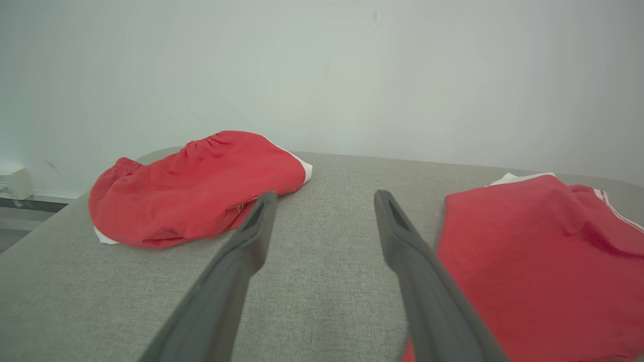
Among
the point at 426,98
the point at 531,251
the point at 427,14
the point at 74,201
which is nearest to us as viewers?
the point at 531,251

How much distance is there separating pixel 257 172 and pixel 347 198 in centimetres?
11.5

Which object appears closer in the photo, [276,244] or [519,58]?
[276,244]

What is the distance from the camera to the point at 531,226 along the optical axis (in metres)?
0.23

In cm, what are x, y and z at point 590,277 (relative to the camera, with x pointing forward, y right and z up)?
(22.1, 25.8, -8.4)

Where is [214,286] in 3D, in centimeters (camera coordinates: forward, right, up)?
(6.6, -3.0, -2.6)

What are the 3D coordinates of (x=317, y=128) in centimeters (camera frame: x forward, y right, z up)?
(60.3, -1.6, 15.5)

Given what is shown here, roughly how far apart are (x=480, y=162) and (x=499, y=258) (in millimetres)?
522

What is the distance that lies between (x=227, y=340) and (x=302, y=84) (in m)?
0.57

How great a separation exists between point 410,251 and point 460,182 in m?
0.36

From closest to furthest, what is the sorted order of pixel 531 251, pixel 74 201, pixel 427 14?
pixel 531 251
pixel 74 201
pixel 427 14

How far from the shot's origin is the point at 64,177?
2.211 feet

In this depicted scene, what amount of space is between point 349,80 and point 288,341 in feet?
1.73

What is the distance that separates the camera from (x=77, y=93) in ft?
1.85

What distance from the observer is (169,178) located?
0.30 m

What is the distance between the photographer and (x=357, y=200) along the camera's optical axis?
1.013 ft

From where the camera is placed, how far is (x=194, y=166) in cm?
33.1

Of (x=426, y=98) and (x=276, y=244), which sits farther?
(x=426, y=98)

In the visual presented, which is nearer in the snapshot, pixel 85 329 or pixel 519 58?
pixel 85 329

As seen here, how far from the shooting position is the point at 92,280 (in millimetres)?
199

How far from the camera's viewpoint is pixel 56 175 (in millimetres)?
671

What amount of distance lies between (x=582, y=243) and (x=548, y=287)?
0.268 feet

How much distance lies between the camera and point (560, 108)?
0.57 metres
